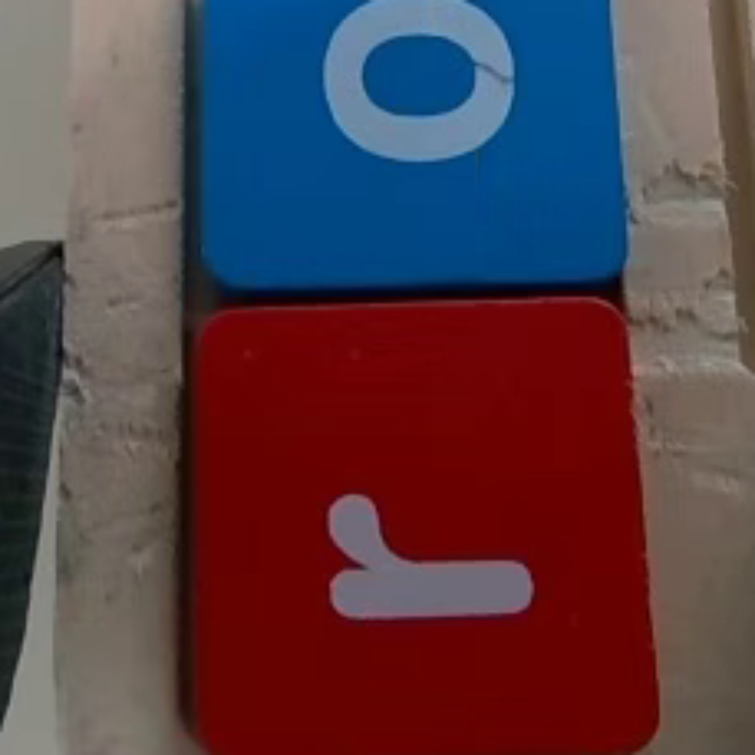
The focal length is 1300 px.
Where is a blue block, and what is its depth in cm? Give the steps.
Location: (410, 90)
Edges: (202, 98), (614, 86)
Span in pixels = sqrt((614 - 202)^2 + (98 - 86)^2) = 412 px
Real span: about 3.1 cm
Depth = focal length * real span / span in pixels = 1300 * 3.1 / 412 = 9.8 cm
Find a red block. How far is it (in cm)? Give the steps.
Location: (417, 469)
Edges: (191, 538), (639, 526)
Span in pixels = sqrt((639 - 191)^2 + (538 - 526)^2) = 448 px
Real span: about 3.1 cm
Depth = focal length * real span / span in pixels = 1300 * 3.1 / 448 = 9.0 cm
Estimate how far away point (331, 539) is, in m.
0.089
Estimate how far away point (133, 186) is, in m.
0.102
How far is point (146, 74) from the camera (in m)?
0.104
